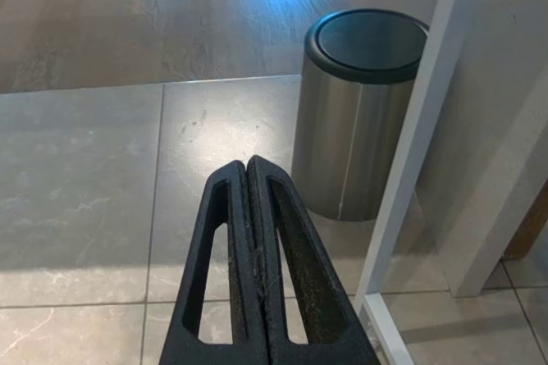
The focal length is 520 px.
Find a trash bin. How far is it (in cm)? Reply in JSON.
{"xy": [364, 43], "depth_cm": 79.1}
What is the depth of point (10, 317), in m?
0.86
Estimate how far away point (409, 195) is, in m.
0.52
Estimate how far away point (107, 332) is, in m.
0.83
